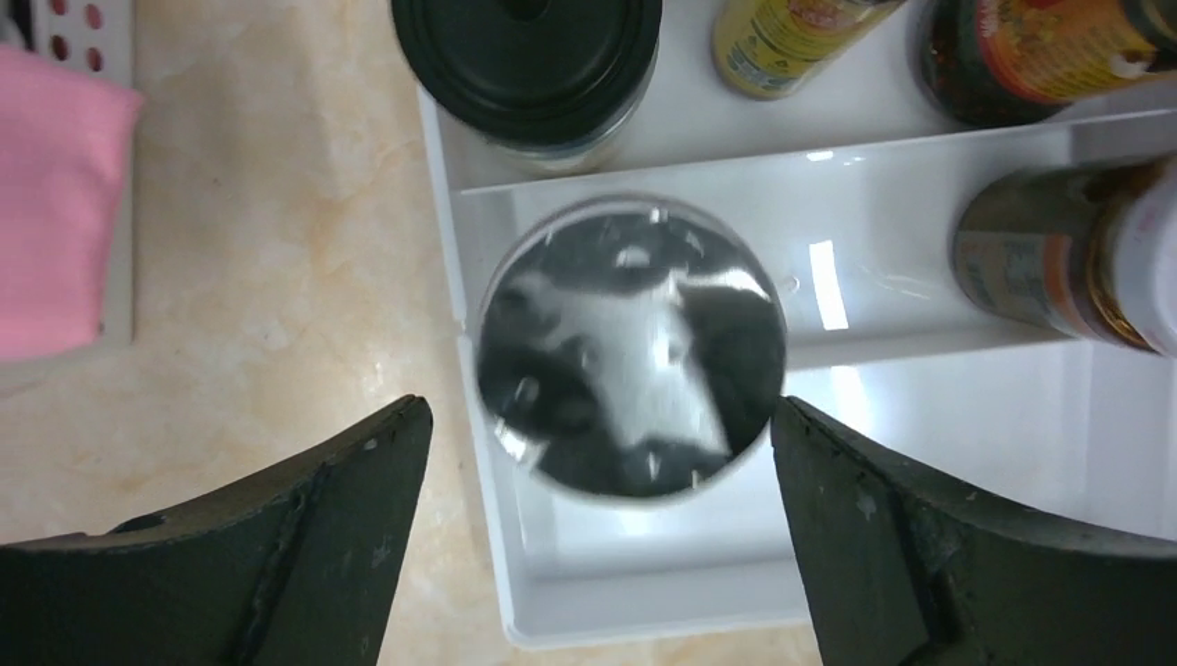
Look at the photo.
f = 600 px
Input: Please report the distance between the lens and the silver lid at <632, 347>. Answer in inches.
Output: 4
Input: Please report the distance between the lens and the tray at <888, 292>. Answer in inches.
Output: 10
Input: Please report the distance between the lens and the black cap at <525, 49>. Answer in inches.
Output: 5
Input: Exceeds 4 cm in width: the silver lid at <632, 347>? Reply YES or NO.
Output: YES
